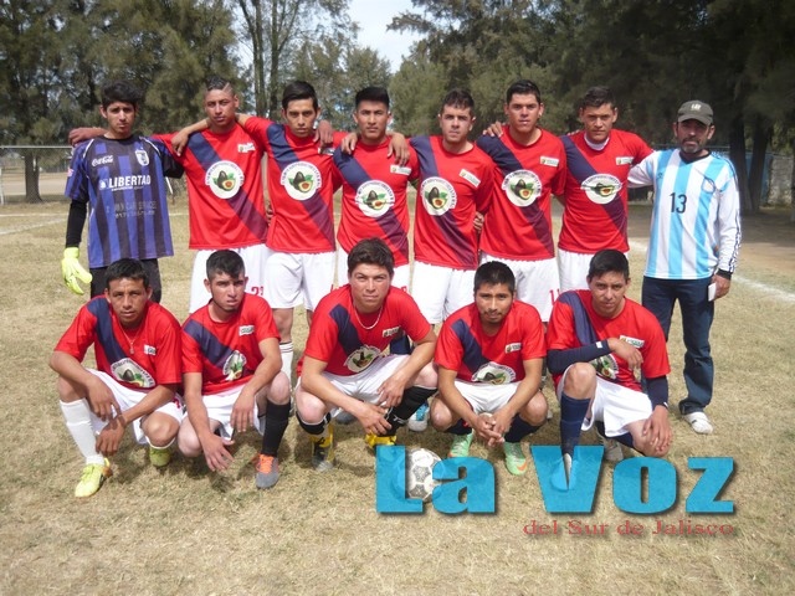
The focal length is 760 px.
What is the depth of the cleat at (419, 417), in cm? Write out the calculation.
Opposite edges: (428, 405), (408, 428)
Physical size ≈ 16.9 cm
Size in the image = sqrt((428 - 408)^2 + (428 - 405)^2) = 30 px
Distance from the camera = focal length * physical size / size in the image = 760 * 16.9 / 30 = 428.1 cm
